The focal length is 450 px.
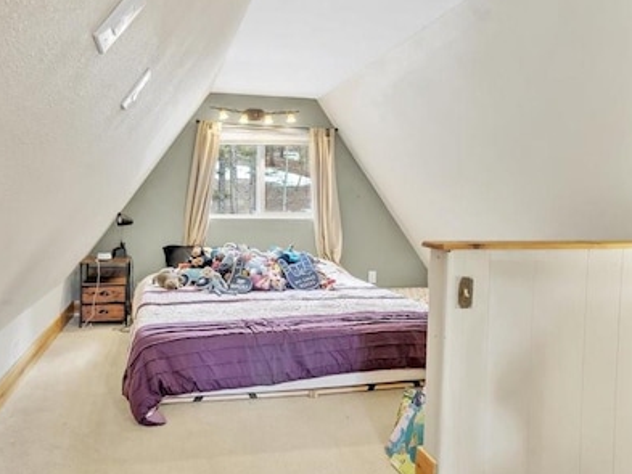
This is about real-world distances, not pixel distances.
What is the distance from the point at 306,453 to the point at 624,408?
1359 millimetres

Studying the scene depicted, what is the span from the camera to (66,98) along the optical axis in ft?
2.89

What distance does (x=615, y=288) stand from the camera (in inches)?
81.4

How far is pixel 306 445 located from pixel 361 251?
3352mm

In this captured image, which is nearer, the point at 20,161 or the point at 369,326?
the point at 20,161

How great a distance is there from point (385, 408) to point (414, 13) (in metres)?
2.27

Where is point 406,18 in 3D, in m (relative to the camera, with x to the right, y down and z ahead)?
(0.52, -1.31, 2.72)

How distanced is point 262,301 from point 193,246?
1710mm

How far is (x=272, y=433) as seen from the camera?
2.28m

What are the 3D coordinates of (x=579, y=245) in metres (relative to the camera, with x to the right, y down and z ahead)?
(1.04, 0.03, 1.98)

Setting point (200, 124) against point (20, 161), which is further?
point (200, 124)

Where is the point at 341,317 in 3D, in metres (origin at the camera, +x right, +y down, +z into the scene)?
(0.14, 0.50, 2.87)

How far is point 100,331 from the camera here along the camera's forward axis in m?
3.73

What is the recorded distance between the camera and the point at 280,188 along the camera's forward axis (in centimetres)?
519

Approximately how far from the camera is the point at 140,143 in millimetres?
2226

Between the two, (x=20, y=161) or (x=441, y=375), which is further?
(x=441, y=375)

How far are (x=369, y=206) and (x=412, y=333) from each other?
8.85 ft

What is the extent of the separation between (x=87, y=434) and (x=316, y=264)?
2.40m

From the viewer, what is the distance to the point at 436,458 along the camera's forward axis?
1.86 meters

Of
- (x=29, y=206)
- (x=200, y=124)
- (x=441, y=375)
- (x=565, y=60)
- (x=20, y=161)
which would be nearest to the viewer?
(x=20, y=161)

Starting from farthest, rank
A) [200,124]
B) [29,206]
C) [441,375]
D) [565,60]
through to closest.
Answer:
[200,124]
[565,60]
[441,375]
[29,206]

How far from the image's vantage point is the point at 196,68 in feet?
7.38

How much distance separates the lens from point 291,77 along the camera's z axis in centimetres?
414
